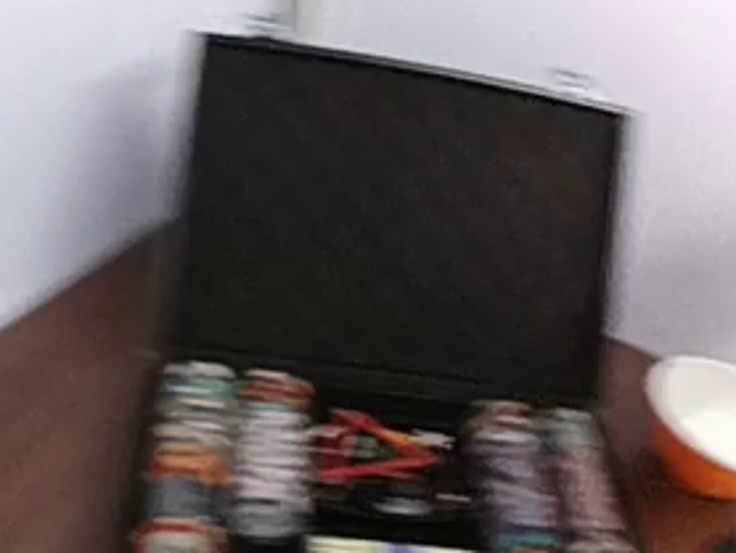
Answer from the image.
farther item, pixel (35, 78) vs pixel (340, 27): pixel (340, 27)
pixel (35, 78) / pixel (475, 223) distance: 0.30 m
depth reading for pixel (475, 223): 0.58 m
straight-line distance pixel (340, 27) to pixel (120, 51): 0.26 m
